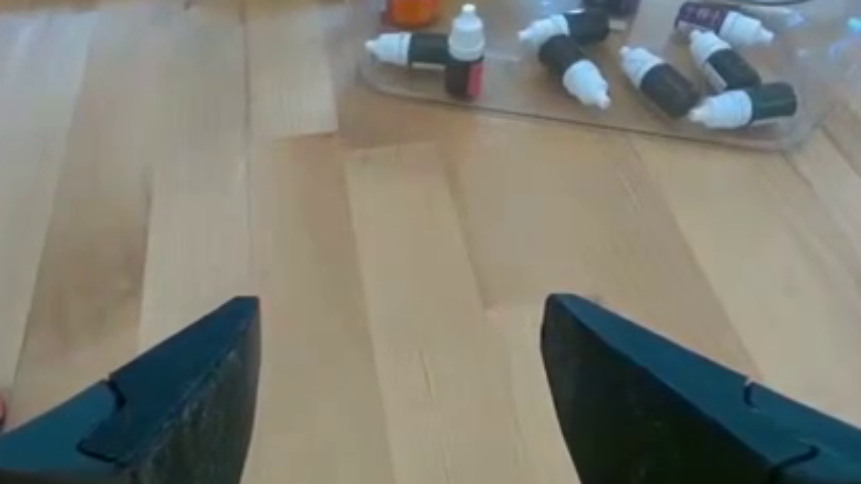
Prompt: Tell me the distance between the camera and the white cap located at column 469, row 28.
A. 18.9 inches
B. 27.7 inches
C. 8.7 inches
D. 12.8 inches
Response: D. 12.8 inches

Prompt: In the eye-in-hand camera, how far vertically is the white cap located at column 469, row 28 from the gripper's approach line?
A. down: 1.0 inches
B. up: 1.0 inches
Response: B. up: 1.0 inches

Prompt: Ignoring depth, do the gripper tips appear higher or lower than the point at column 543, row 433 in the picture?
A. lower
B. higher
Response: B. higher

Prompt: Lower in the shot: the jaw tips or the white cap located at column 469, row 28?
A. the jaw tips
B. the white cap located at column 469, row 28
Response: A. the jaw tips

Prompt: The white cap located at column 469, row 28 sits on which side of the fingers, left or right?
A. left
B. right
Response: B. right

